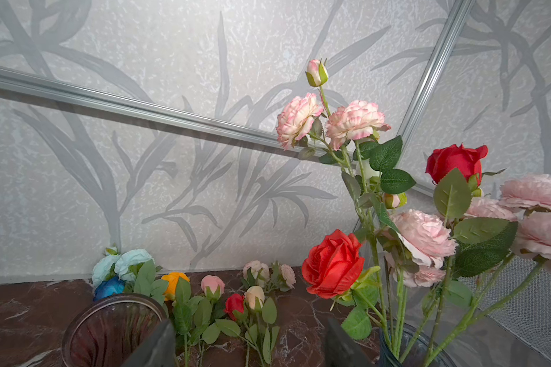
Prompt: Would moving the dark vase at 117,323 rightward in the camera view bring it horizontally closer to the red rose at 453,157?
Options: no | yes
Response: yes

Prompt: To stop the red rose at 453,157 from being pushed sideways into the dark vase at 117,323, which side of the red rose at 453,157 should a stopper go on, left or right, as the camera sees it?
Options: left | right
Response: left

